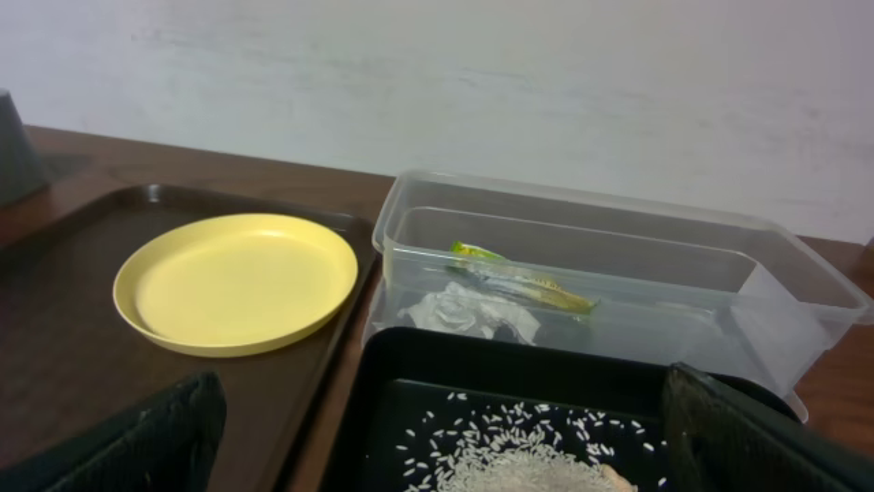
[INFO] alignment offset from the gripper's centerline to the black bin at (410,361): 1.7 centimeters to the left, then 12.8 centimeters down.
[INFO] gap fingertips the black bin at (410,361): 21.5 centimeters.
